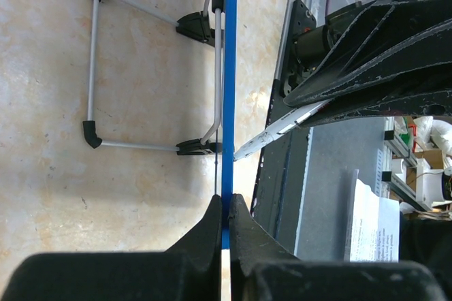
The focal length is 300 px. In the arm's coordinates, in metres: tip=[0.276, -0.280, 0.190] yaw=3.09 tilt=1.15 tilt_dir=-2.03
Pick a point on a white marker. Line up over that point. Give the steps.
White marker: pixel (300, 114)
Where the gripper would land: (102, 200)
Offset right in the picture: about 0.054 m
Offset up in the picture: about 0.056 m
Picture right, in the arm's axes = (cos(yaw), sin(yaw)) = (cos(3.09), sin(3.09)) = (-0.999, 0.052)
Picture up, in the arm's axes = (-sin(yaw), cos(yaw)) = (-0.052, -0.999)
Move = offset right * picture right + offset up * picture up = 0.054 * (-0.999, 0.052) + 0.056 * (-0.052, -0.999) = (-0.057, -0.053) m
New position = tip + move = (0.276, -0.280) + (-0.057, -0.053) = (0.219, -0.333) m
Length of the move = sqrt((-0.057)^2 + (-0.053)^2) = 0.078 m
Lined up before moving (within 0.02 m)? 0.078 >= 0.02, so no
